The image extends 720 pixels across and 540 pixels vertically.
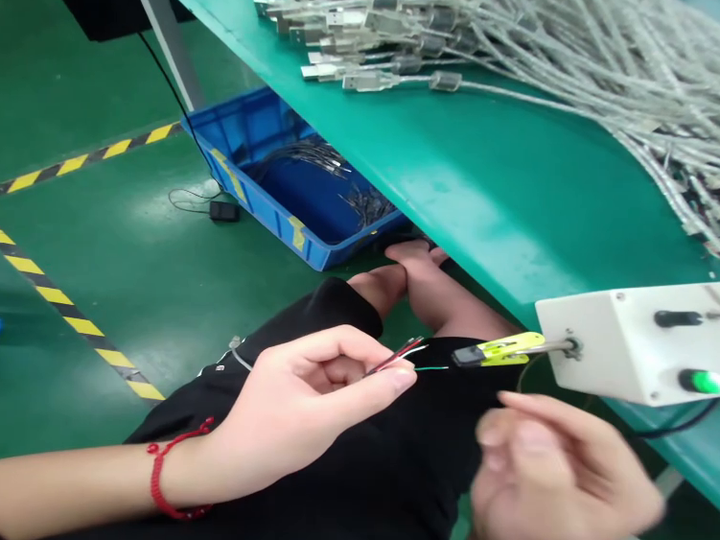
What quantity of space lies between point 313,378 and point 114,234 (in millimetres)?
994

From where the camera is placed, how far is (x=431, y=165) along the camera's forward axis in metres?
0.279

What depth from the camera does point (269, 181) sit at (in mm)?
1000

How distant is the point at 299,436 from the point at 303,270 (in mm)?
823

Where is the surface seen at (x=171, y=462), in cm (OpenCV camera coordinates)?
(-10.6, 14.4, 14.8)

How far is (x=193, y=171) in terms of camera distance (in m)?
1.004

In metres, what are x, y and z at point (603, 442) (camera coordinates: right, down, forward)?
(0.120, 0.113, 0.147)

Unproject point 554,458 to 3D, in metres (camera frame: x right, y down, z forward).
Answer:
(0.091, 0.117, 0.136)

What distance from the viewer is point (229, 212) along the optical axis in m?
0.954

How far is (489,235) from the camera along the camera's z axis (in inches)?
10.52

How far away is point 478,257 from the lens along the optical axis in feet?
0.842

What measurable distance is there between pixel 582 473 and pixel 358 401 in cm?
12.8

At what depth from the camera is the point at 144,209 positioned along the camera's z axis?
91.7 centimetres

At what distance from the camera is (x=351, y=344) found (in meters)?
0.169

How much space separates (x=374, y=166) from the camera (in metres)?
0.265

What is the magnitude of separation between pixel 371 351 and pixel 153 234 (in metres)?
0.967
